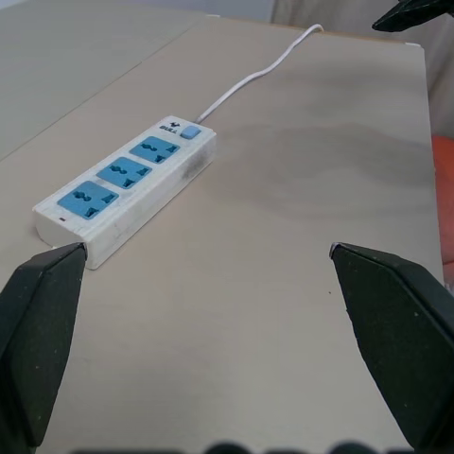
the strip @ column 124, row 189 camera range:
28.1 centimeters
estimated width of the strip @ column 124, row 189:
6.2 centimeters
